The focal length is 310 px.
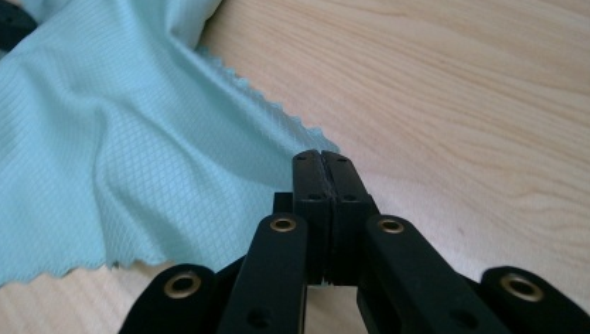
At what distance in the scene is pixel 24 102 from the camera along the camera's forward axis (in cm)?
15.8

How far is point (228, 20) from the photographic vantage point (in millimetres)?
195

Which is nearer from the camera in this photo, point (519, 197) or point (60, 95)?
point (519, 197)

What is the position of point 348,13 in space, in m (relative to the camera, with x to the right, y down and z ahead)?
(0.034, -0.096, 0.191)

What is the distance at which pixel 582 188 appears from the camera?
130 mm

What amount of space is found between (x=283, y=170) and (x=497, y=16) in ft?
0.535

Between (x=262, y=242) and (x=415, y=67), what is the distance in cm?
14.3

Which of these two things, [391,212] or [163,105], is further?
[163,105]

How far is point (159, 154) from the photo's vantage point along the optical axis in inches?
5.33

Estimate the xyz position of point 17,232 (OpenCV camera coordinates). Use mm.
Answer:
(-123, 29, 135)

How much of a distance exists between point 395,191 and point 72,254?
141mm

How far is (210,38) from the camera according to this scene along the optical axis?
188mm

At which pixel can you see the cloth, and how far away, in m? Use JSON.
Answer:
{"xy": [101, 139], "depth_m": 0.145}

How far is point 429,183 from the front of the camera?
13.5cm

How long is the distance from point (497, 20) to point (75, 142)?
9.47 inches

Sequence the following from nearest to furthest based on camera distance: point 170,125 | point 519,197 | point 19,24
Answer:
point 519,197 < point 170,125 < point 19,24

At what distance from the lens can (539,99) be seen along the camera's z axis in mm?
152

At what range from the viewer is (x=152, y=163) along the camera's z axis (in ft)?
0.437
